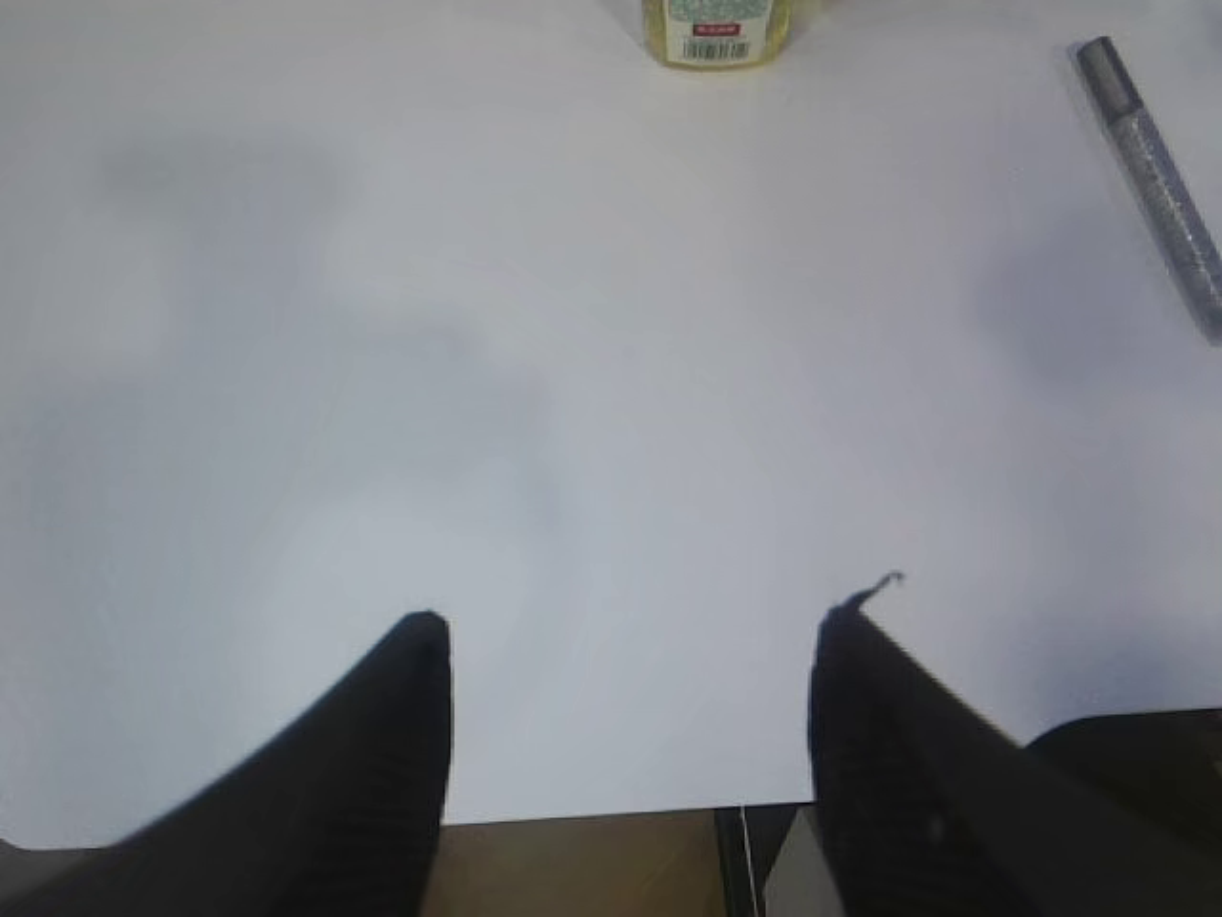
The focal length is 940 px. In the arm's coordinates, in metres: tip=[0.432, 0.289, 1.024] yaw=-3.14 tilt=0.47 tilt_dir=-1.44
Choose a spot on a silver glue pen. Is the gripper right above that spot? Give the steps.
Silver glue pen: pixel (1156, 182)
Where the gripper would land: (661, 572)
Offset right in the image ≈ 0.192 m
Offset up in the image ≈ 0.155 m
Image right, in the arm's axes = (cos(yaw), sin(yaw)) = (cos(-3.14), sin(-3.14)) = (-1.000, -0.002)
Image up, in the arm's axes = (-sin(yaw), cos(yaw)) = (0.002, -1.000)
Move = offset right × image right + offset up × image up = 0.192 × (-1.000, -0.002) + 0.155 × (0.002, -1.000) = (-0.192, -0.155) m
Target = tip + move = (0.432, 0.289) + (-0.192, -0.155) = (0.240, 0.134) m
Length of the move = √((-0.192)² + (-0.155)²) = 0.247 m
Lined up (within 0.02 m)? 0.247 ≥ 0.02, so no
